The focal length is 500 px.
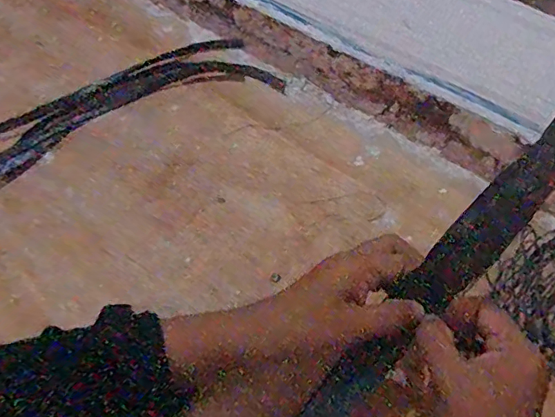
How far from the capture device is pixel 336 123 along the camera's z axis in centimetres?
49.6

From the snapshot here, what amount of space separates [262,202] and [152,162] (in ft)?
0.37

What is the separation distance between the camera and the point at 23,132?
18.48 inches

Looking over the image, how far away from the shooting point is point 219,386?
0.36 m

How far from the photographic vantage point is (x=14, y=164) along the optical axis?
0.46 metres

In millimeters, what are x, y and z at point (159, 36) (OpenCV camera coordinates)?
(-132, -194, 561)

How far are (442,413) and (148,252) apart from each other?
0.838 feet

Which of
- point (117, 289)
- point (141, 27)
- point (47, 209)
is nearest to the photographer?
point (117, 289)

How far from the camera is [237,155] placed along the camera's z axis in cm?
47.5

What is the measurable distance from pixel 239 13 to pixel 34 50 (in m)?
0.22

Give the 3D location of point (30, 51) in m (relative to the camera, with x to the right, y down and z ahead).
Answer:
(-0.263, -0.170, 0.550)

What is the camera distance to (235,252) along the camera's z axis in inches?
16.60

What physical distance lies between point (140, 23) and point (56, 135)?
0.580ft

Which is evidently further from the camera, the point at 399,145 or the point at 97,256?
the point at 399,145

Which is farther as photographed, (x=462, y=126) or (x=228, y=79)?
(x=228, y=79)

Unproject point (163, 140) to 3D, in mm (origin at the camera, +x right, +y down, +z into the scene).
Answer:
(-107, -66, 484)

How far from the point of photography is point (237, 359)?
0.37m

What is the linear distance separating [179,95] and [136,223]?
0.15 m

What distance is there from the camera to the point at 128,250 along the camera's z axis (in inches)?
16.65

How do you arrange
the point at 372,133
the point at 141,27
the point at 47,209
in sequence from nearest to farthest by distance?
the point at 47,209 → the point at 372,133 → the point at 141,27

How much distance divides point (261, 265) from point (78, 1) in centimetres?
39.7

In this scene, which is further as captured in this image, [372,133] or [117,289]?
[372,133]

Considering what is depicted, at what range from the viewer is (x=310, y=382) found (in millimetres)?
362
